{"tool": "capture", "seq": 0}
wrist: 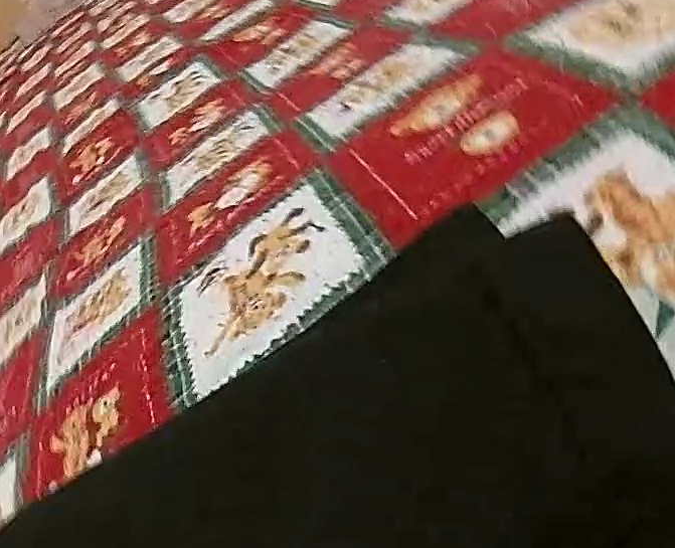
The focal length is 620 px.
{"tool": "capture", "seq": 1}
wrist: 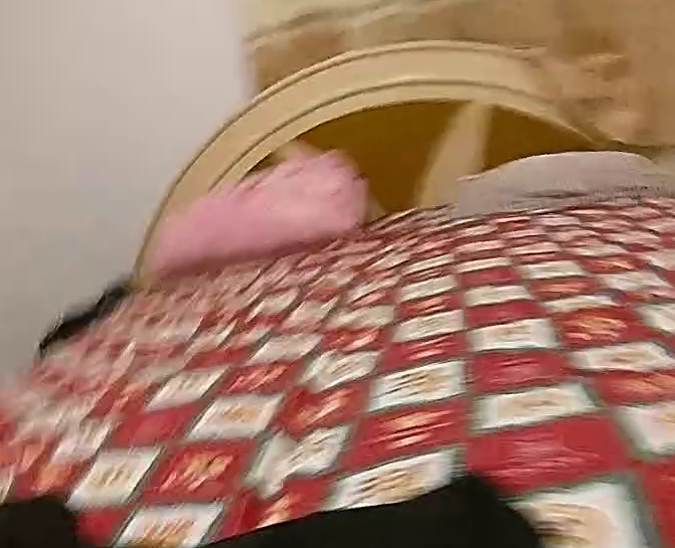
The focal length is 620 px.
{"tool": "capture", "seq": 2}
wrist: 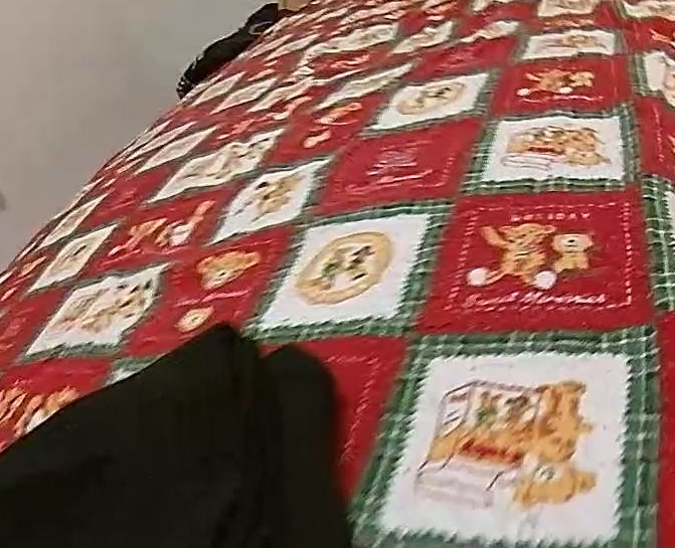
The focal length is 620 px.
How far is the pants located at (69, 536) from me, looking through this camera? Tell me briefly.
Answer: 0.169 metres, roughly.
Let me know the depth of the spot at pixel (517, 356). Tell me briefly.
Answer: I'd estimate 0.205 metres.
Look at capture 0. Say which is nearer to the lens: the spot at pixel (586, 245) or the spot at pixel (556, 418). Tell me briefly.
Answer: The spot at pixel (556, 418) is nearer.
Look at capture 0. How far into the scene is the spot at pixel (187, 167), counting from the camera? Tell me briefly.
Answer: I'd say 0.410 metres.
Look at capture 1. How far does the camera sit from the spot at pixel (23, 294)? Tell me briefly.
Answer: I'd estimate 2.204 metres.
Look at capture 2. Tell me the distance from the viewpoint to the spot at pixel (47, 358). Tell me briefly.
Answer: 0.388 metres or so.
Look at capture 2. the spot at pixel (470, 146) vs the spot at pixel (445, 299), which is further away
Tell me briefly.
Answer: I'd go with the spot at pixel (470, 146).
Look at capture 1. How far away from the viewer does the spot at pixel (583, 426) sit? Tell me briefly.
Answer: Approximately 0.342 metres.
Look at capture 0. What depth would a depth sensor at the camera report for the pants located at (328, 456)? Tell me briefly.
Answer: Looks like 0.154 metres.
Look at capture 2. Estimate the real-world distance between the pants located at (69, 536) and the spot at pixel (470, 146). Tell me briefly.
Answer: Close to 0.280 metres.
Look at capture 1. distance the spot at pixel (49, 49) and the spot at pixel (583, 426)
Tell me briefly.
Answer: Straight line: 2.384 metres.
